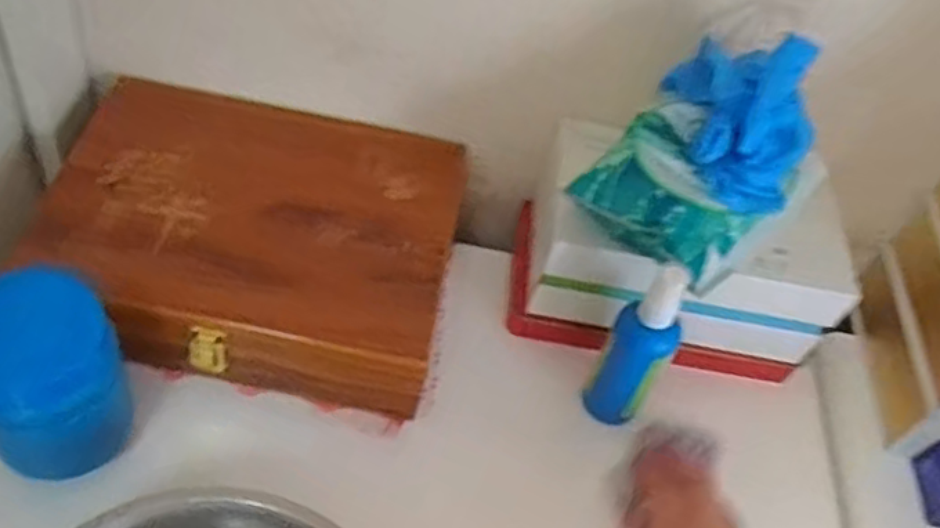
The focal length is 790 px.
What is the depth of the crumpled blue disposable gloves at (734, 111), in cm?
45.6
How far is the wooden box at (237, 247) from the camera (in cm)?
56.2
